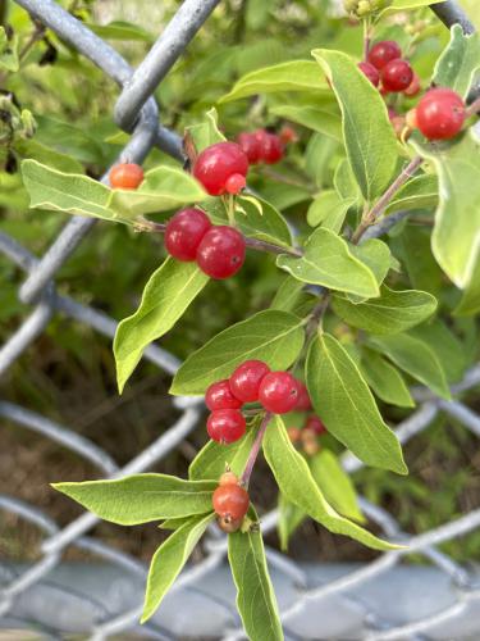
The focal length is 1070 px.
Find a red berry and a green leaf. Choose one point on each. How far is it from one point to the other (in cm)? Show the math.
Red berry: at (219, 166), depth ≈ 14.8 cm
Green leaf: at (141, 498), depth ≈ 15.9 cm
Offset in the image plane ≈ 4.9 cm
Depth offset = 15.9 - 14.8 = 1.1 cm
Distance = √(offset in the image plane² + depth offset²) = √(4.9² + 1.1²) = 5.0 cm
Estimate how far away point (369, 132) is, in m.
0.164
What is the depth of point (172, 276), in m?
0.161
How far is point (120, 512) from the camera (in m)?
0.158
